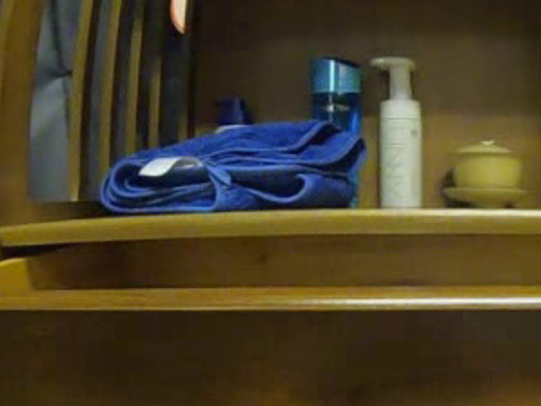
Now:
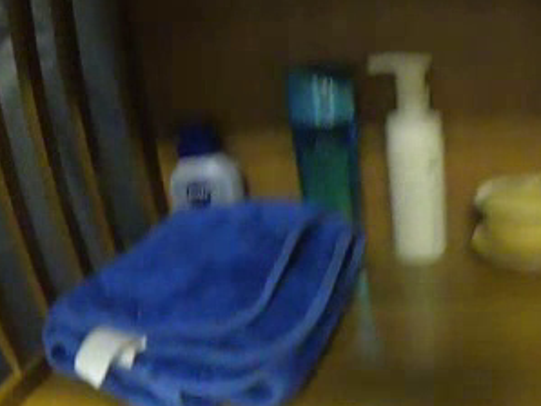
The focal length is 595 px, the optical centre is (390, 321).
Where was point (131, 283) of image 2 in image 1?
[187, 146]
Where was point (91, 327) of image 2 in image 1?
[155, 158]
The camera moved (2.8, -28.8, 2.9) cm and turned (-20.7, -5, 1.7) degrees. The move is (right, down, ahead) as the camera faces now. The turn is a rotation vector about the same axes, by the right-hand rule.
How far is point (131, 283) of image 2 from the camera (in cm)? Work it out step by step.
In image 1: (187, 146)
Lens distortion: too large to triangulate
Depth ~ 34.6 cm
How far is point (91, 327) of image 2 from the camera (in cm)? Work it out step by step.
In image 1: (155, 158)
Lens distortion: too large to triangulate
Depth ~ 32.8 cm
